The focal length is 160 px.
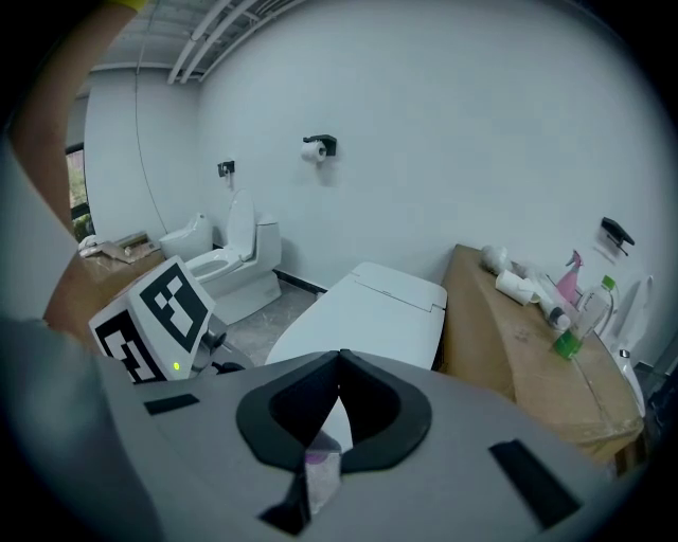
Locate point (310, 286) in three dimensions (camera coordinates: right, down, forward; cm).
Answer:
(-22.8, 11.6, 128.0)

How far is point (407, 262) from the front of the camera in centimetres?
83.4

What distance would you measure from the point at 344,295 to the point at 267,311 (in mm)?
795

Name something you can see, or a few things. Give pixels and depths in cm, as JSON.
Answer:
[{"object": "lid", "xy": [371, 313], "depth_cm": 47.5}]

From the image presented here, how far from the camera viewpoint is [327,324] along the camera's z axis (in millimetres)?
435

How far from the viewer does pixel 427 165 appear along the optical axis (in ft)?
1.961

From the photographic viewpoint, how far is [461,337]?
0.325 m

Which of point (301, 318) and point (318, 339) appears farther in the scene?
point (301, 318)

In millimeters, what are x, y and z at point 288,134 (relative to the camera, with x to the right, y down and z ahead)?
(-333, -907, 842)

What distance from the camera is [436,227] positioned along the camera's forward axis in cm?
68.9

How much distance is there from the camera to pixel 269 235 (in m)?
0.956

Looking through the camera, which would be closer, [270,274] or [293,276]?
[270,274]

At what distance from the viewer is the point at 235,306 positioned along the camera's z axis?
93.4 cm

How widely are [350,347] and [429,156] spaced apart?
0.832 meters

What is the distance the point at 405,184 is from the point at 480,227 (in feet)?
1.337

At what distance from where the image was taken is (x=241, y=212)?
35.53 inches

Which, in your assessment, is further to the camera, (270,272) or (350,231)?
(270,272)

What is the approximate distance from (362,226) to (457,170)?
0.545 m
